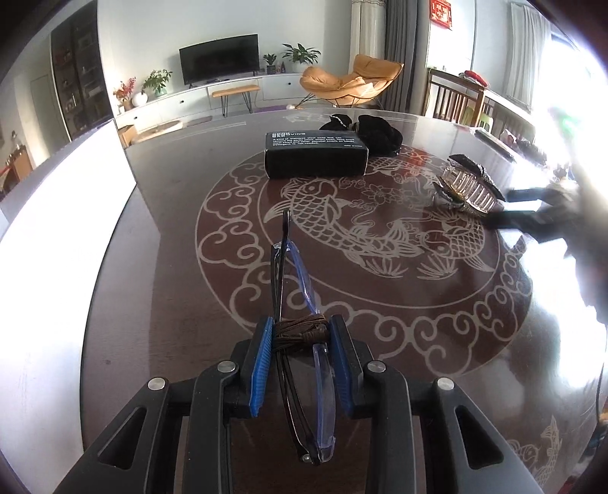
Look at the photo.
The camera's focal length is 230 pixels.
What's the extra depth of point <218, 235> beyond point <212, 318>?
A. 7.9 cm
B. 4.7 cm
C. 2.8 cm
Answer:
B
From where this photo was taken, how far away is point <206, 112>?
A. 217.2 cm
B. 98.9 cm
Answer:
A
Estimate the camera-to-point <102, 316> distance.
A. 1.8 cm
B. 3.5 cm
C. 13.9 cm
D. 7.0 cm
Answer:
C
